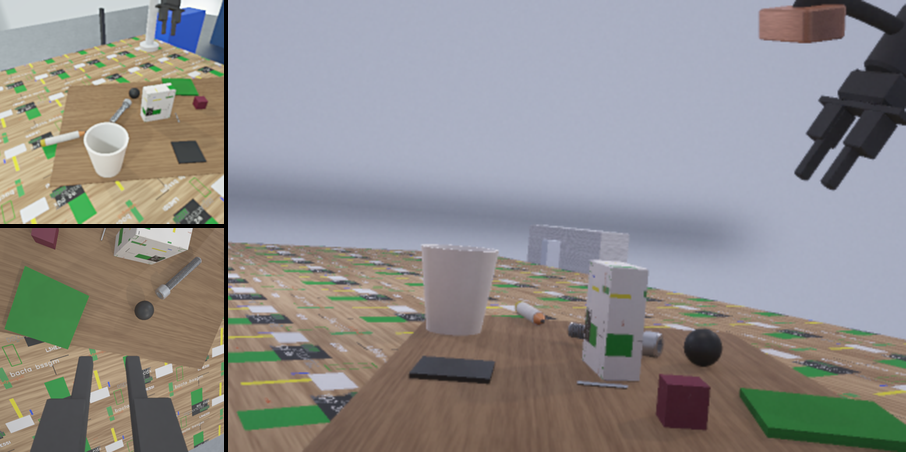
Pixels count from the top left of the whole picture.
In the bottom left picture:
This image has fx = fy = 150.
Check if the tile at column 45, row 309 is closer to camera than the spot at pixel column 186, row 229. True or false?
False.
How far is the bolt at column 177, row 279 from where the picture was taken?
0.282 m.
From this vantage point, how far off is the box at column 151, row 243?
0.190 m.
